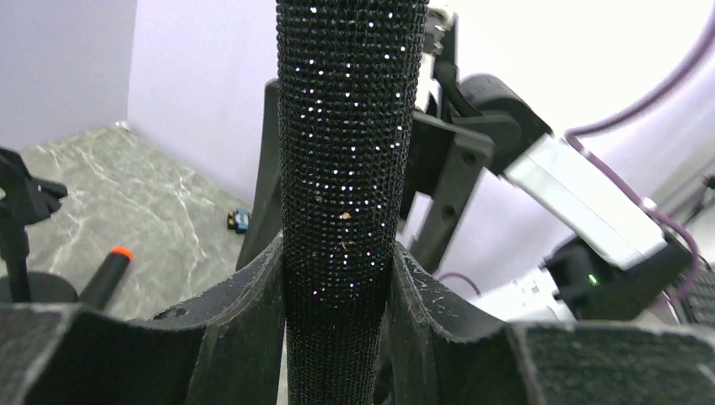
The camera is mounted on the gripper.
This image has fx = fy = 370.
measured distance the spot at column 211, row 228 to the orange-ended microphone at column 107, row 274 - 0.21 m
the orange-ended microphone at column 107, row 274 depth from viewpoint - 0.51 m
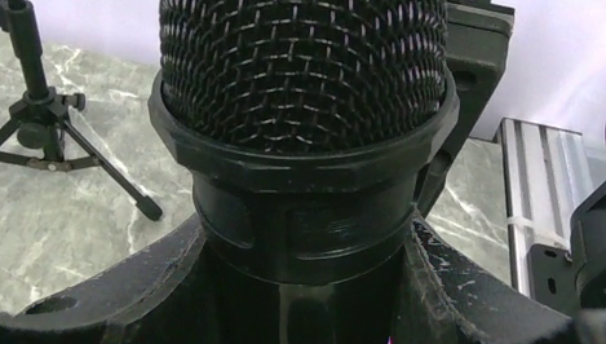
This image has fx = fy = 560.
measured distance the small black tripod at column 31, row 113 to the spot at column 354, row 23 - 0.42 m
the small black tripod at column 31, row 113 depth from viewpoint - 0.44 m
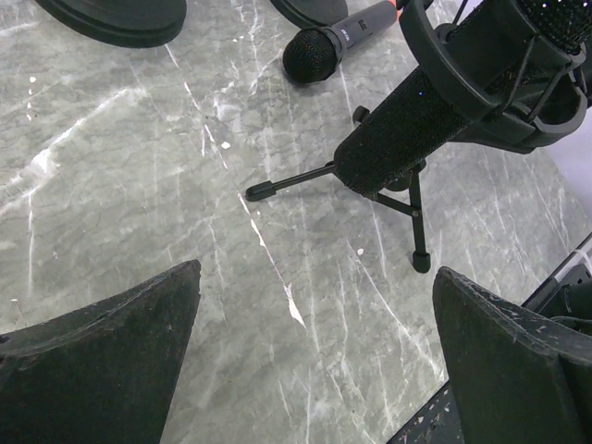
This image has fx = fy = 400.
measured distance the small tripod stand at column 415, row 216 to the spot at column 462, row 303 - 0.24 m
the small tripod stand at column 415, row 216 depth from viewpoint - 0.34 m
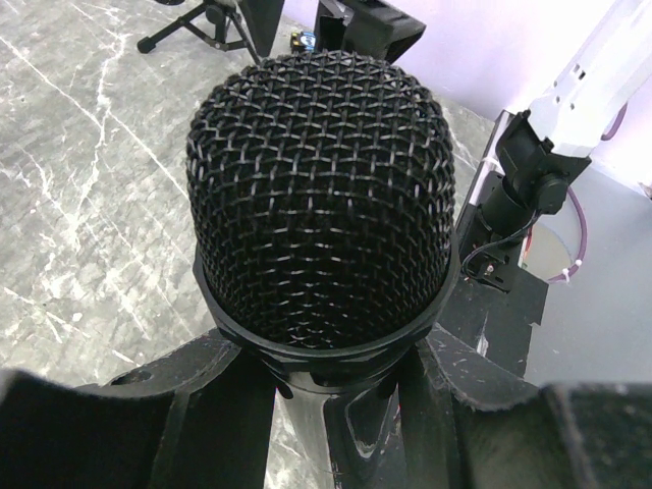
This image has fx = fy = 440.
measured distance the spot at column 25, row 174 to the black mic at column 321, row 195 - 0.48 m
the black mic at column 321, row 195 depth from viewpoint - 0.06 m
